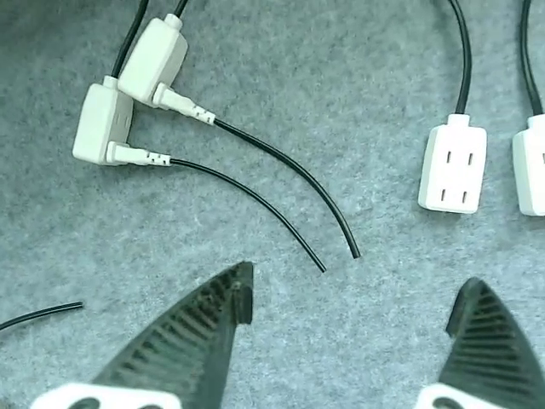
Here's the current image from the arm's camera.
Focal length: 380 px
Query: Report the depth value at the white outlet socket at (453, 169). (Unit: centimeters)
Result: 22.0 centimetres
